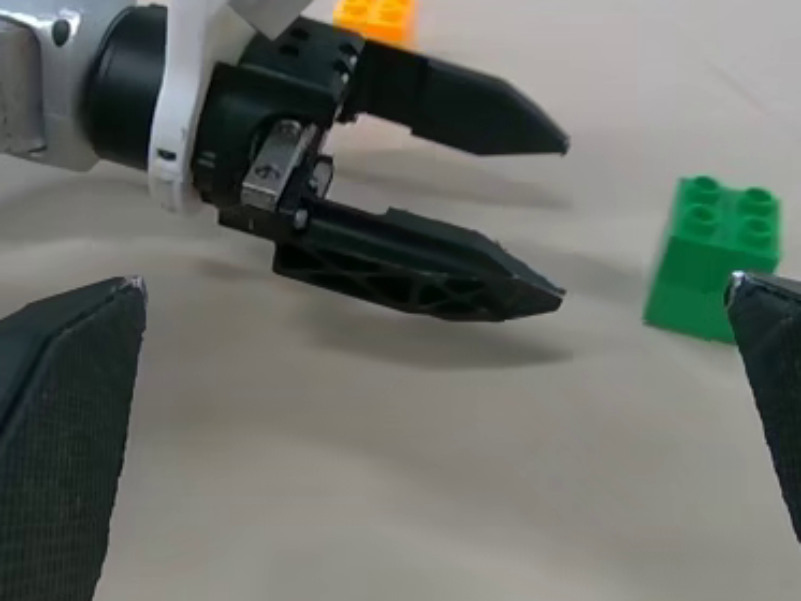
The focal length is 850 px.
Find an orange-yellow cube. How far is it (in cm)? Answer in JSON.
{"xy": [372, 13], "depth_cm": 35.8}
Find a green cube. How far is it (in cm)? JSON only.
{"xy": [711, 260], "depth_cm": 23.6}
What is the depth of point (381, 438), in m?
0.216
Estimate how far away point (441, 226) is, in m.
0.235
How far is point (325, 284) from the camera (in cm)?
24.0
